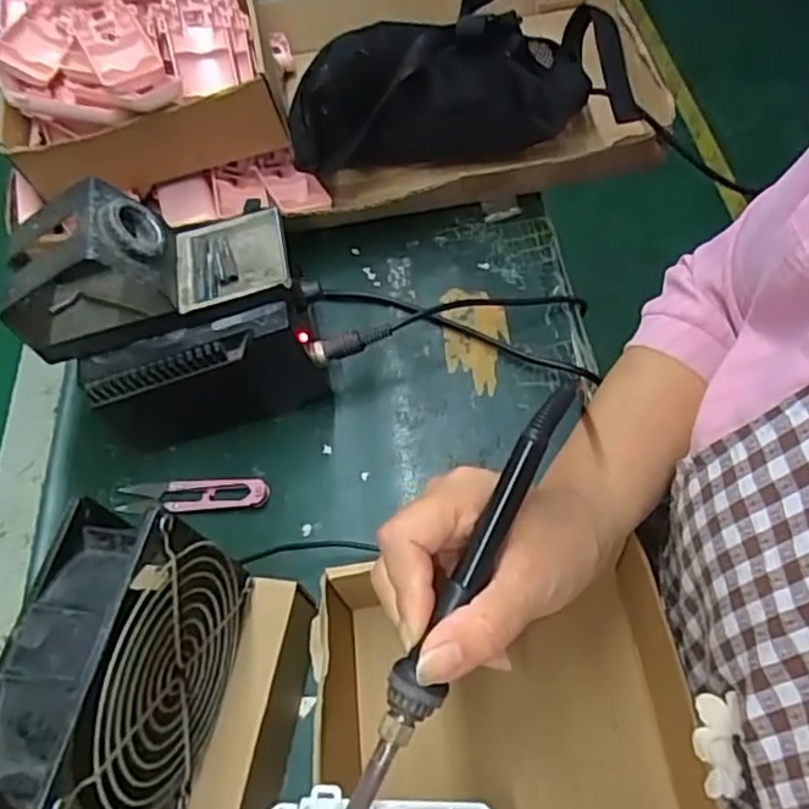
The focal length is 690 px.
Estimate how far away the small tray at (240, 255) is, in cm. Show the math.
Edge pixels: (176, 273), (286, 246)
Real size ≈ 7.5 cm
Size in pixels = √((286 - 176)² + (273 - 246)²) = 113 px
Depth = focal length × real size / size in pixels = 690 × 7.5 / 113 = 45.8 cm
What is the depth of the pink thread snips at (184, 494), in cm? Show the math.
Edge pixels: (118, 497), (270, 492)
Real size ≈ 10.3 cm
Size in pixels = √((270 - 118)² + (497 - 492)²) = 152 px
Depth = focal length × real size / size in pixels = 690 × 10.3 / 152 = 46.8 cm
